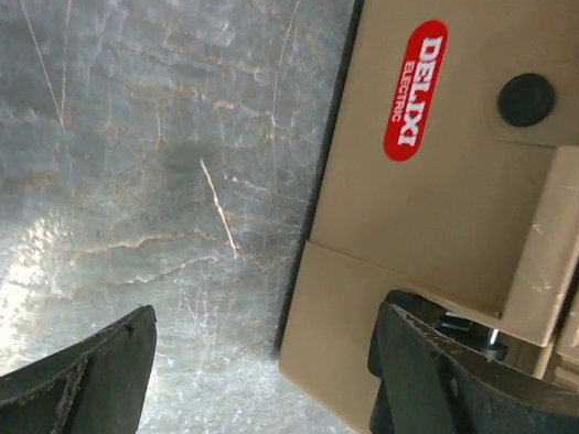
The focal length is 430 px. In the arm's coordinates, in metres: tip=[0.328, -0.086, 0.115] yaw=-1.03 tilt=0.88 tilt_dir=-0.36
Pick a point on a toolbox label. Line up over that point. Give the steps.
Toolbox label: pixel (425, 45)
Where the gripper would land: (121, 242)
Error right in the picture ≈ 0.160 m
Error up in the picture ≈ 0.097 m
Picture right, in the arm's axes = (cos(yaw), sin(yaw)) = (cos(-1.03), sin(-1.03)) = (0.515, -0.857)
Picture up, in the arm's axes = (-sin(yaw), cos(yaw)) = (0.857, 0.515)
Move = error right * picture right + error up * picture up = 0.160 * (0.515, -0.857) + 0.097 * (0.857, 0.515) = (0.166, -0.087) m
New position = tip + move = (0.328, -0.086) + (0.166, -0.087) = (0.494, -0.173) m
Length of the move = sqrt(0.166^2 + (-0.087)^2) = 0.187 m
Lined up before moving (within 0.02 m)? 0.187 >= 0.02, so no
